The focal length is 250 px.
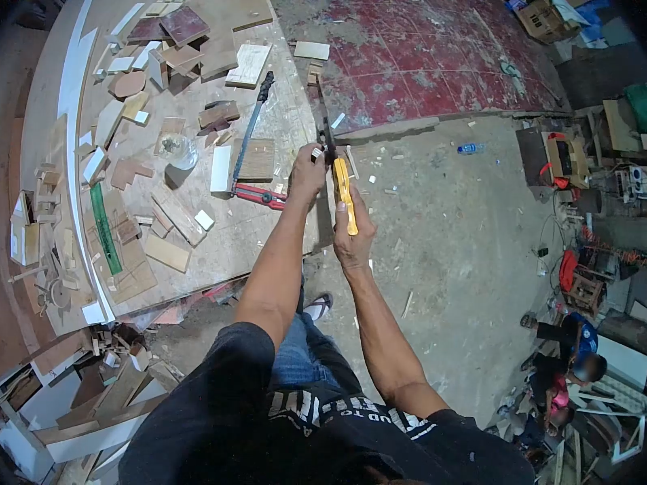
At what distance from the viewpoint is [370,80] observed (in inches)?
43.40

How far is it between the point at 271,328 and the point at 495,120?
1.879m

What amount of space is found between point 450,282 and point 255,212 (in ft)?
4.479

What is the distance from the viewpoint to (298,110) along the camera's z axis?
1.744ft

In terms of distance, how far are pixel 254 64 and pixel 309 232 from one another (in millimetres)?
448

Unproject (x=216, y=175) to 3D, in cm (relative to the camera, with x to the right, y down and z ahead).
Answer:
(-23.6, -15.1, 50.1)

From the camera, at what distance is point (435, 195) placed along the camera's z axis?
136.6cm

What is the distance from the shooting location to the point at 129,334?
1077 millimetres

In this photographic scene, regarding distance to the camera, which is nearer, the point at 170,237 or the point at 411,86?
the point at 170,237

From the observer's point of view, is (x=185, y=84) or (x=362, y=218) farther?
(x=185, y=84)

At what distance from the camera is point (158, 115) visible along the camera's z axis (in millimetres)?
471

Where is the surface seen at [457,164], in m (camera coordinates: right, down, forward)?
(0.844, -0.494, 1.349)

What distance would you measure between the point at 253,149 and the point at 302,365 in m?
0.554

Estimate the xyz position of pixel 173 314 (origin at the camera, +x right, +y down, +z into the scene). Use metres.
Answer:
(-0.448, 0.213, 0.625)

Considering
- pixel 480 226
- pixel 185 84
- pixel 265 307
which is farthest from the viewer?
pixel 480 226

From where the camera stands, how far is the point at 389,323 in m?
0.394

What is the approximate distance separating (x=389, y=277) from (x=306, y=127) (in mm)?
1047

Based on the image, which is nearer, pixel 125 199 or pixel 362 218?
pixel 362 218

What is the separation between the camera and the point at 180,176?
504mm

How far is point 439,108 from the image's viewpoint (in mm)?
1178

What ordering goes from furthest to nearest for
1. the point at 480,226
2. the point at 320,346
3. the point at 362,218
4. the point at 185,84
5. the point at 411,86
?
the point at 480,226 > the point at 411,86 > the point at 320,346 > the point at 185,84 > the point at 362,218

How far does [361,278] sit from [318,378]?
32.8 cm

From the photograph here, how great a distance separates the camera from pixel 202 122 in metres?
0.488
